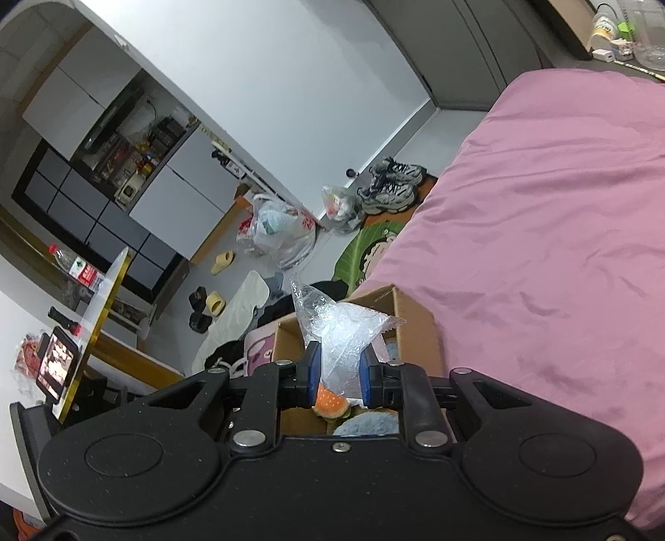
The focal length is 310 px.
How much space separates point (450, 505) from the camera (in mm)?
38

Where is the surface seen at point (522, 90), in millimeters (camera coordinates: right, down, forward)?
(323, -331, 414)

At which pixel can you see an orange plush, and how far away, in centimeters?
(330,403), 31.6 centimeters

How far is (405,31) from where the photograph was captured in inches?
42.01

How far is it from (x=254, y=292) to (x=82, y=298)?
1757 millimetres

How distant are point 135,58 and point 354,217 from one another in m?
1.151

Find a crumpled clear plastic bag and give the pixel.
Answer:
(339, 333)

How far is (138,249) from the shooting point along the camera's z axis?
2.334 m

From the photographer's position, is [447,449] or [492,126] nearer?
[447,449]

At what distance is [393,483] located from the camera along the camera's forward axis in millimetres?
45

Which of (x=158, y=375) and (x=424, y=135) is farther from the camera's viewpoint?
(x=424, y=135)

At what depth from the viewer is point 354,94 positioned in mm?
1206

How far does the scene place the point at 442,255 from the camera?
14.57 inches

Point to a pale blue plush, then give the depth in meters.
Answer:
(368, 424), 0.246 meters

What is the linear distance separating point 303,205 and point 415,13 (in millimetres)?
1003

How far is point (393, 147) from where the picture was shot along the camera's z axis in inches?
54.75

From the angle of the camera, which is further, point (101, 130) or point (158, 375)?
point (101, 130)

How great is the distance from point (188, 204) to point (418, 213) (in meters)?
2.095

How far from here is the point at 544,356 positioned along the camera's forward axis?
234 millimetres

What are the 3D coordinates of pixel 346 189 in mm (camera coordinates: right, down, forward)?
(17, -353, 1237)
